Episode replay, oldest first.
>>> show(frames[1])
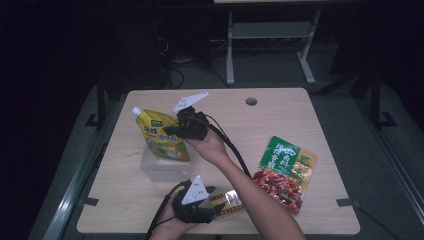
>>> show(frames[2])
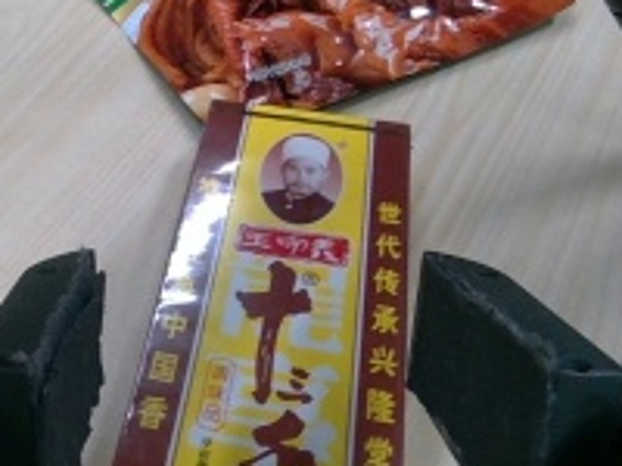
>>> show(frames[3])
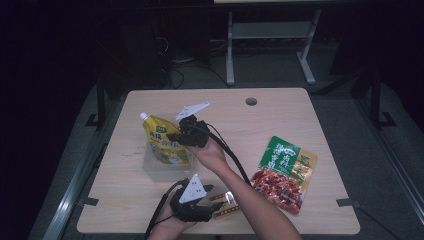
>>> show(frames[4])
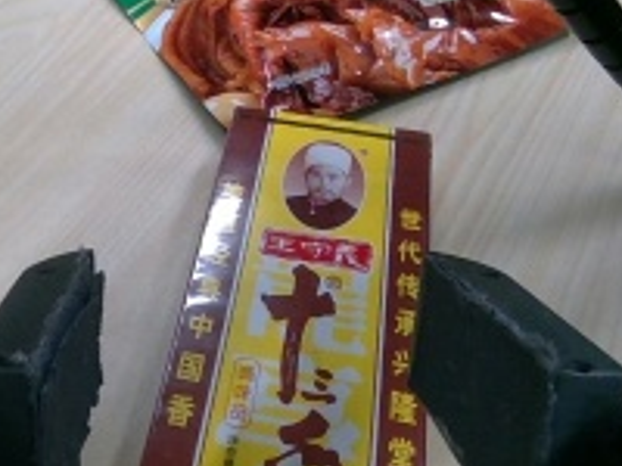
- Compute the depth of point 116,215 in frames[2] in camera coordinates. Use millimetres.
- Approx. 199 millimeters.
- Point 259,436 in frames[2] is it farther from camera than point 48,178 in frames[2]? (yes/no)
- No.
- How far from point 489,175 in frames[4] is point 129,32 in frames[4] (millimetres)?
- Approx. 144 millimeters.
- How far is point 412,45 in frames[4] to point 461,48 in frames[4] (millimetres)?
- Approx. 20 millimeters.
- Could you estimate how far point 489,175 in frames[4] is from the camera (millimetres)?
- Approx. 238 millimeters.
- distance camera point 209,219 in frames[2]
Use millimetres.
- Approx. 170 millimeters.
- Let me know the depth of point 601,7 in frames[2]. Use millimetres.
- Approx. 299 millimeters.
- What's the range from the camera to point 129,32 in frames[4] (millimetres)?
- Approx. 259 millimeters.
